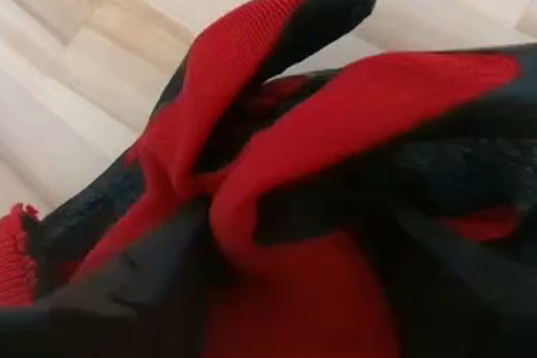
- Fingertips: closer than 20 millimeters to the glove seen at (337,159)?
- no
